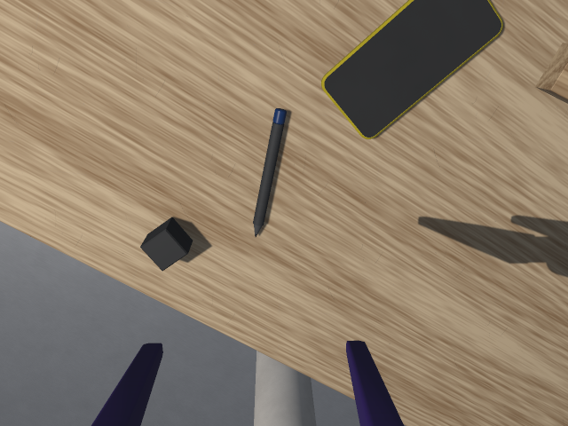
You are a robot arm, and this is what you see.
Input: How far into the scene is the block at <167, 244>, counting from the camera (centimetres)?
Output: Roughly 41.4 cm.
Input: Using depth, how far is the phone at <408, 59> from the pen at <269, 169> (centimetres)?
Output: About 14.7 cm, straight-line.
Input: depth from camera for the surface at <558, 327>
Answer in centimetres.
Output: Close to 49.7 cm.
